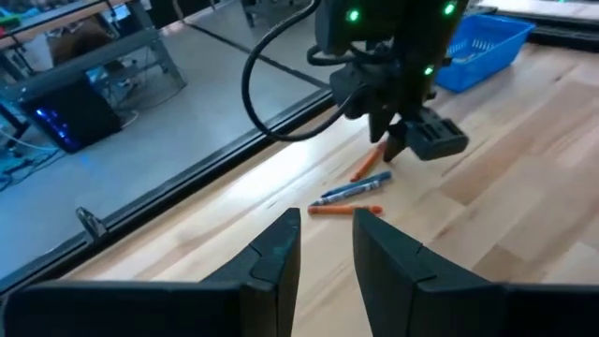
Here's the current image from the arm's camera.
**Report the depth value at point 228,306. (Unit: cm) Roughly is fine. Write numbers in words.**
Three centimetres.

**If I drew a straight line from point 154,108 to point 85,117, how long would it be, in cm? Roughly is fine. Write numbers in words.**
Fifty-five centimetres.

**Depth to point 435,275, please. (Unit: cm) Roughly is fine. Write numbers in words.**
Six centimetres.

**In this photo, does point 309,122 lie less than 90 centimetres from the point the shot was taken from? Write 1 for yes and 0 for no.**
1

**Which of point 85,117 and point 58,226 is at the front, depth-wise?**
Point 58,226.

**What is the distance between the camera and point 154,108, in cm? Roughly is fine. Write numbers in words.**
Two hundred eighty centimetres.

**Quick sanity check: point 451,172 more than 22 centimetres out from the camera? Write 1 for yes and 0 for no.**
1

